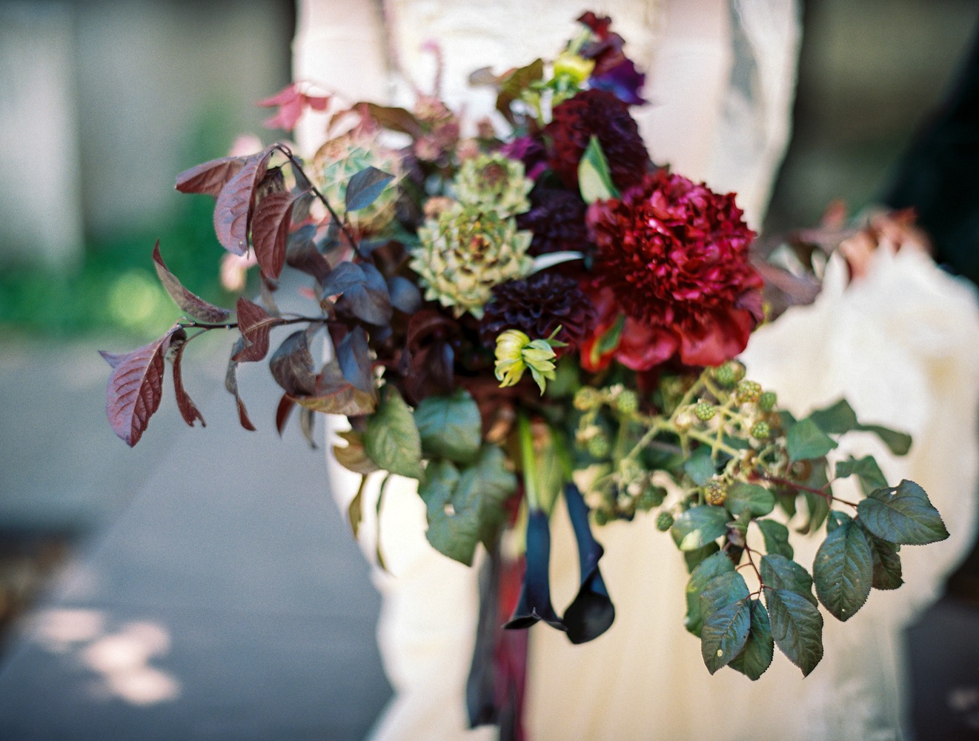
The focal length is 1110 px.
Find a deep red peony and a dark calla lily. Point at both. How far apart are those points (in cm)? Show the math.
Deep red peony: at (671, 275), depth ≈ 64.3 cm
Dark calla lily: at (593, 585), depth ≈ 67.5 cm
Offset in the image plane ≈ 19.0 cm
Depth offset = 67.5 - 64.3 = 3.2 cm
Straight-line distance = √(offset in the image plane² + depth offset²) = √(19.0² + 3.2²) = 19.3 cm
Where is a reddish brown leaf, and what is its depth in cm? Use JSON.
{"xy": [136, 387], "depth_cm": 60.4}
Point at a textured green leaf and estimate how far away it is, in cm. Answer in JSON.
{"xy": [466, 502], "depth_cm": 68.1}
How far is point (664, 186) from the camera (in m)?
0.660
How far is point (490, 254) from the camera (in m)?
0.661
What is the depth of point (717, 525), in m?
0.631
